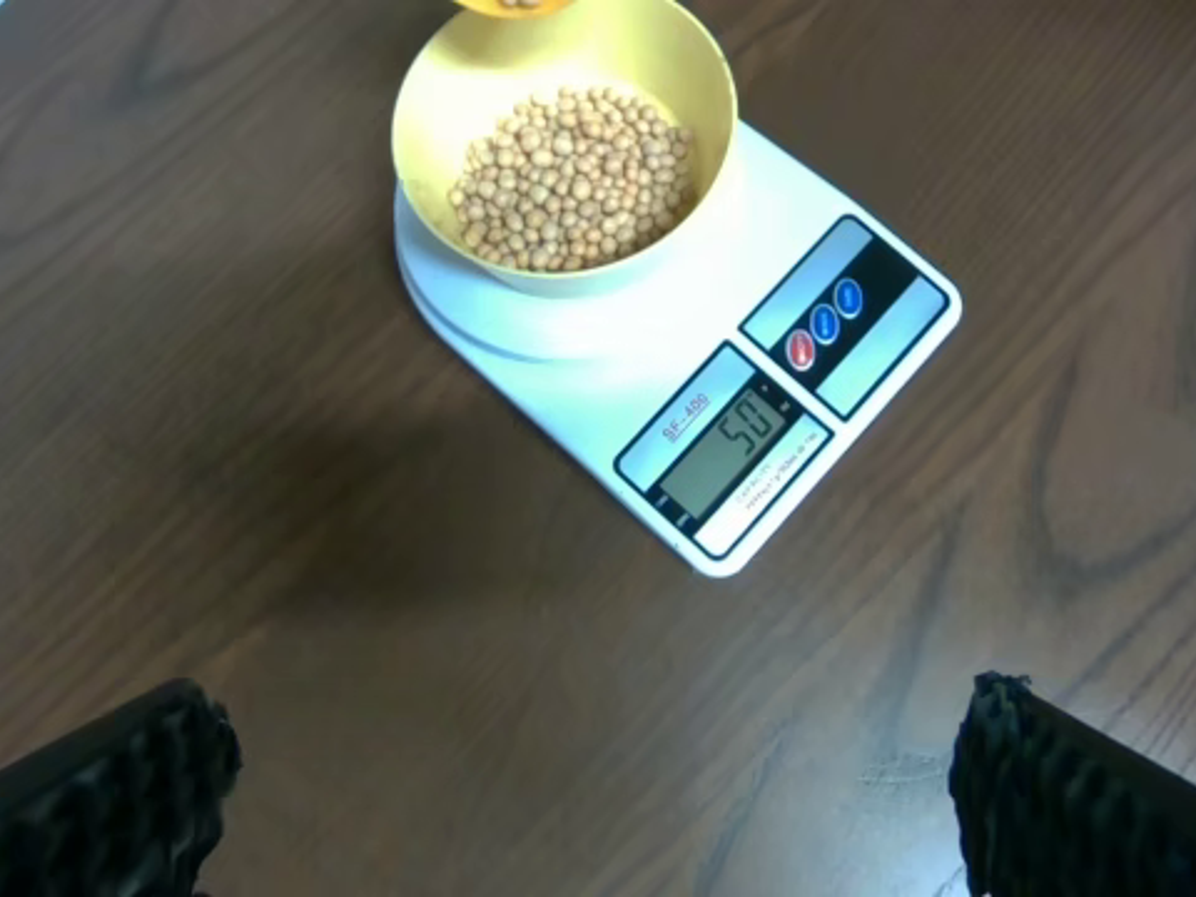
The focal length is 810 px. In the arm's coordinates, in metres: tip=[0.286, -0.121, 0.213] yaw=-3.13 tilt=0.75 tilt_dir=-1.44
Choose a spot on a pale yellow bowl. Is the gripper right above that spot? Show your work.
Pale yellow bowl: pixel (634, 46)
Going straight down, the gripper lands at: (658, 705)
Error right in the picture ~ -0.004 m
Error up in the picture ~ 0.239 m
Picture right, in the arm's axes = (cos(yaw), sin(yaw)) = (cos(-3.13), sin(-3.13)) = (-1.000, -0.012)
Picture up, in the arm's axes = (-sin(yaw), cos(yaw)) = (0.012, -1.000)
Move = error right * picture right + error up * picture up = -0.004 * (-1.000, -0.012) + 0.239 * (0.012, -1.000) = (0.007, -0.239) m
Goal = tip + move = (0.286, -0.121) + (0.007, -0.239) = (0.293, -0.360) m
Length of the move = sqrt(0.007**2 + (-0.239)**2) = 0.239 m
Lined up (within 0.02 m)? 0.239 >= 0.02, so no
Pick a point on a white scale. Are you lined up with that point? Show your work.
White scale: pixel (706, 377)
Going straight down, the gripper lands at: (658, 705)
Error right in the picture ~ 0.020 m
Error up in the picture ~ 0.122 m
Picture right, in the arm's axes = (cos(yaw), sin(yaw)) = (cos(-3.13), sin(-3.13)) = (-1.000, -0.012)
Picture up, in the arm's axes = (-sin(yaw), cos(yaw)) = (0.012, -1.000)
Move = error right * picture right + error up * picture up = 0.020 * (-1.000, -0.012) + 0.122 * (0.012, -1.000) = (-0.019, -0.122) m
Goal = tip + move = (0.286, -0.121) + (-0.019, -0.122) = (0.267, -0.243) m
Length of the move = sqrt((-0.019)**2 + (-0.122)**2) = 0.123 m
Lined up (within 0.02 m)? 0.123 >= 0.02, so no
